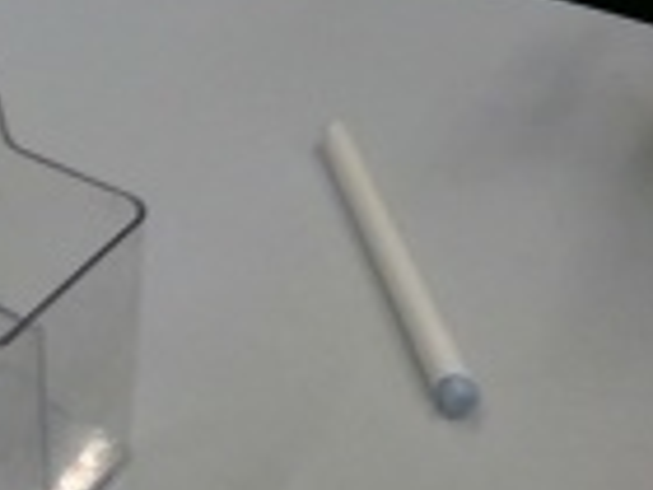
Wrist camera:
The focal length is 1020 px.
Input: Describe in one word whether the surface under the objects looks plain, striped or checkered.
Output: Plain
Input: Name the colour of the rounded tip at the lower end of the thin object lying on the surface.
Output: Greyish blue
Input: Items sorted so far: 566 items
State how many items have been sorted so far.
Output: 566 items
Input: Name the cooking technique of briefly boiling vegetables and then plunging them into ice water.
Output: Blanching
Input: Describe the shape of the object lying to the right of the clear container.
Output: It is a long, thin, straight cylinder.
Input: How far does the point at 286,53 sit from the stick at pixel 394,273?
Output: 169 millimeters
